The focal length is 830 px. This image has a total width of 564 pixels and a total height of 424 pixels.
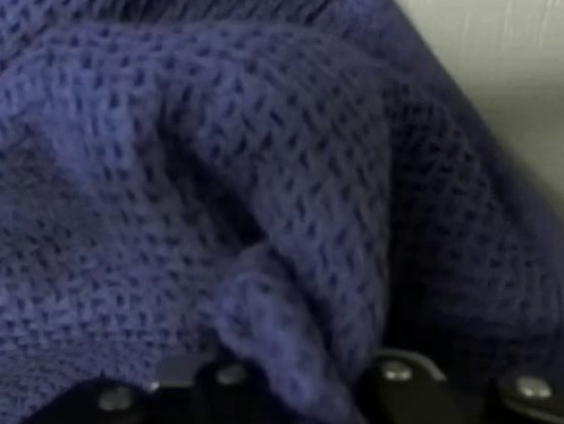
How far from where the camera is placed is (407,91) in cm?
17.3

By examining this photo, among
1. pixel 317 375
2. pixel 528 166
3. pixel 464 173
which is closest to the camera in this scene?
pixel 317 375

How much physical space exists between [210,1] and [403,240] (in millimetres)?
64

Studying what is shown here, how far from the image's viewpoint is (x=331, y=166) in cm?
13.8

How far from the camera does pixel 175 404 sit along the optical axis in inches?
4.92

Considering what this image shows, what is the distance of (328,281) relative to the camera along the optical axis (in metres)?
0.136

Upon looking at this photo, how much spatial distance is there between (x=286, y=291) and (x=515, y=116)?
0.284ft

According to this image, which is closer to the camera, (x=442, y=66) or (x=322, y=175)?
(x=322, y=175)

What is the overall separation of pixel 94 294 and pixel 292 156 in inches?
2.34

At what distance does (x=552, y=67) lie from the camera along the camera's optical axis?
0.635 feet

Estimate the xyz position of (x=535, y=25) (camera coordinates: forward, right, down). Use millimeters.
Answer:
(191, 52, -39)

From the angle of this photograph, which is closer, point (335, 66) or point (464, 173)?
point (335, 66)

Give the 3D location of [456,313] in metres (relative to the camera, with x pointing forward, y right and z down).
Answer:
(0.181, 0.035, 0.021)

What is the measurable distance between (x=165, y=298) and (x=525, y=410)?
0.065 metres

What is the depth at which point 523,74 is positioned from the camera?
0.194 metres

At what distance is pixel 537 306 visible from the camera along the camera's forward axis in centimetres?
18.1

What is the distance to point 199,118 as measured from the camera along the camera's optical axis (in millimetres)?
139
